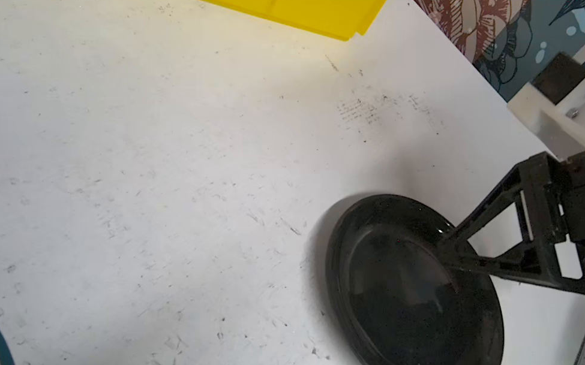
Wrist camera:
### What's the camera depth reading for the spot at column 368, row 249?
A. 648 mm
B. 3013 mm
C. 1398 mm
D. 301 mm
D

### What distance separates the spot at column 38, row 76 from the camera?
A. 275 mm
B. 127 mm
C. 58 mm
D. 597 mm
A

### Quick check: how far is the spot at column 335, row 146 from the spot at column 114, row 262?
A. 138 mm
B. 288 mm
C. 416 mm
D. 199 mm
D

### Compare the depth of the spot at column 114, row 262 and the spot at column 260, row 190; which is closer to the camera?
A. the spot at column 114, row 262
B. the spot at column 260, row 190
A

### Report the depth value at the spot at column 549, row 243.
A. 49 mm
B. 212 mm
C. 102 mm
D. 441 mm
B

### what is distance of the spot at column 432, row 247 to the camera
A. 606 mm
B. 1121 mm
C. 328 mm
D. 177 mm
C

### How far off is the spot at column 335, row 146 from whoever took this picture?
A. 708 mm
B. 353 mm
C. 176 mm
B

